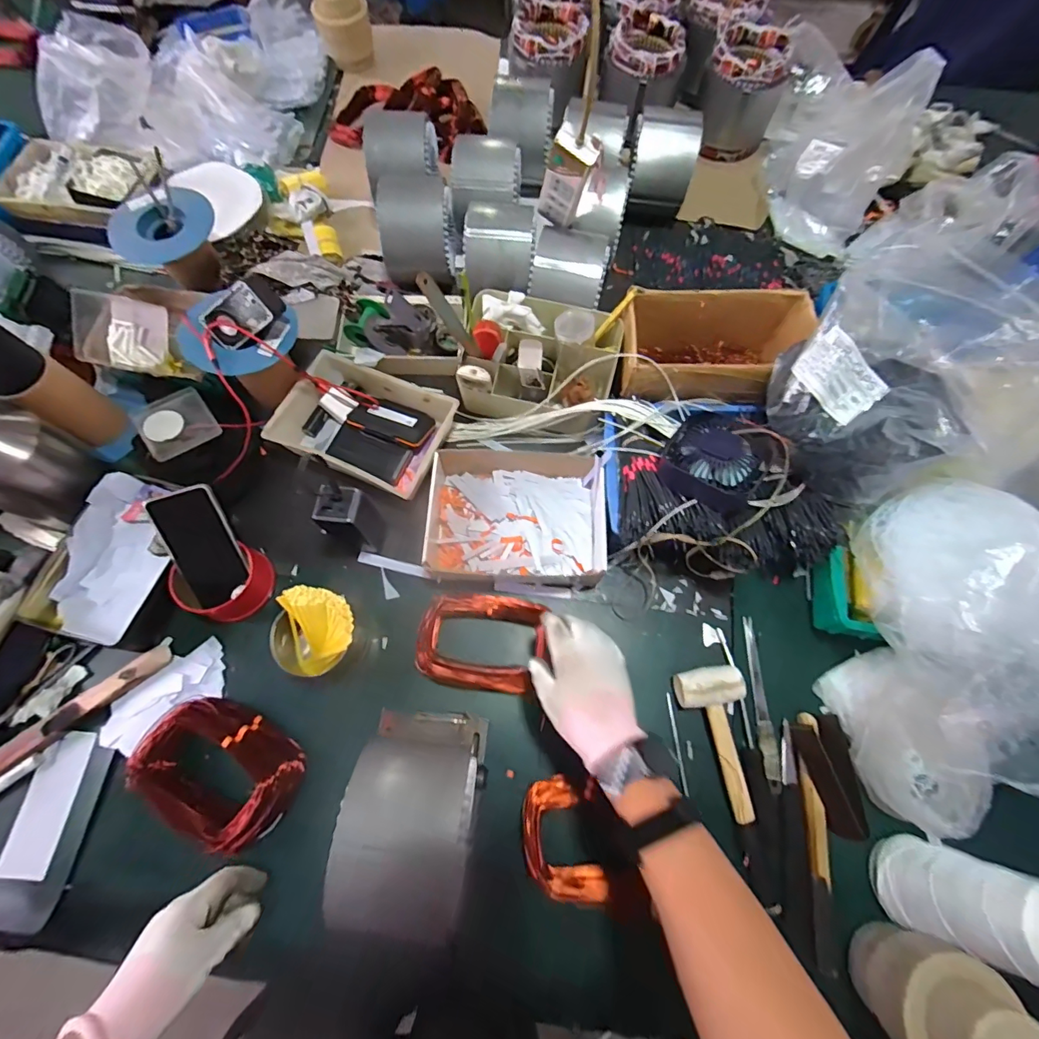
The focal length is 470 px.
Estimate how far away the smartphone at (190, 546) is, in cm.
59.3
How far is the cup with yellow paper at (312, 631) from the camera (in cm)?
59.4
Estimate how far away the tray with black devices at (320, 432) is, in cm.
71.6
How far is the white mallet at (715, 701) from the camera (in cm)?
57.9
